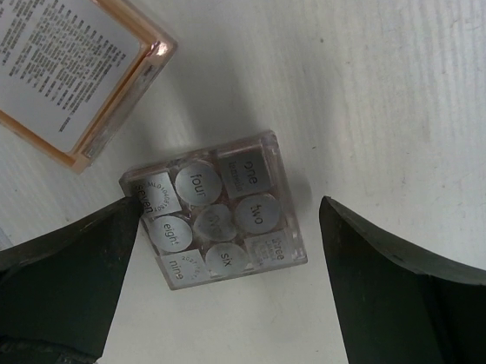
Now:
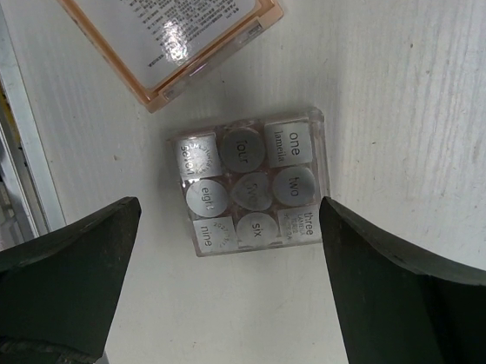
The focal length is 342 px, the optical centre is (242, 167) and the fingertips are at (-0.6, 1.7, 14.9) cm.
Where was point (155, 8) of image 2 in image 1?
[45, 75]
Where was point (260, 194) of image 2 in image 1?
[224, 225]
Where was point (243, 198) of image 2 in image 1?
[206, 230]
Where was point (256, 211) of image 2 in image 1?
[223, 242]
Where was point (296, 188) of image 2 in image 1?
[260, 215]
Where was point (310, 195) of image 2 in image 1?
[275, 221]
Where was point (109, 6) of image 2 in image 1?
[2, 84]
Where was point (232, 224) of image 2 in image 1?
[200, 256]
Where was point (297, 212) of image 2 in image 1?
[264, 239]
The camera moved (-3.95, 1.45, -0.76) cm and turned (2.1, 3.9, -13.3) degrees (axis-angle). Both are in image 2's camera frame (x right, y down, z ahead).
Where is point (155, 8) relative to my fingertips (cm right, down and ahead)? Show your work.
Match in image 1: (45, 75)
Lens distortion: small
With the camera's turn undone = (45, 75) rotated by (-2.1, -3.9, 13.3) degrees = (42, 38)
Shift in x = 42 − 155 = -113 px
Pixels from centre = 42 − 242 = -200 px
Depth = (focal length × move right − pixels from centre × move ahead) ÷ shift = (342 × (-3.95) − (-200) × (-0.76)) ÷ (-113) = (-1350.9 − 152) ÷ (-113) = -1502.9 ÷ (-113) = 13.3 cm
Right of the camera = (x − centre x) × depth ÷ focal length = (155 − 242) × 13.3 ÷ 342 = -3.4 cm
Down from the camera = (y − centre y) × depth ÷ focal length = (8 − 167) × 13.3 ÷ 342 = -6.2 cm
Offset = (right, down, depth) − fingertips = (-3.4, -6.2, 13.3) − (-0.6, 1.7, 14.9) = (-2.8, -7.9, -1.6) cm
Between the fingers? no
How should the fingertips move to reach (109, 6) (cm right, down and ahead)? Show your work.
Match in image 1: (2, 84)
Lens distortion: small
With the camera's turn undone = (2, 84) rotated by (-2.1, -3.9, 13.3) degrees = (-6, 36)
Shift in x = -6 − 109 = -115 px
Pixels from centre = -6 − 242 = -248 px
Depth = (focal length × move right − pixels from centre × move ahead) ÷ shift = (342 × (-3.95) − (-248) × (-0.76)) ÷ (-115) = (-1350.9 − 188.48) ÷ (-115) = -1539.38 ÷ (-115) = 13.4 cm
Right of the camera = (x − centre x) × depth ÷ focal length = (109 − 242) × 13.4 ÷ 342 = -5.2 cm
Down from the camera = (y − centre y) × depth ÷ focal length = (6 − 167) × 13.4 ÷ 342 = -6.3 cm
Offset = (right, down, depth) − fingertips = (-5.2, -6.3, 13.4) − (-0.6, 1.7, 14.9) = (-4.6, -8.0, -1.5) cm
Between the fingers? no
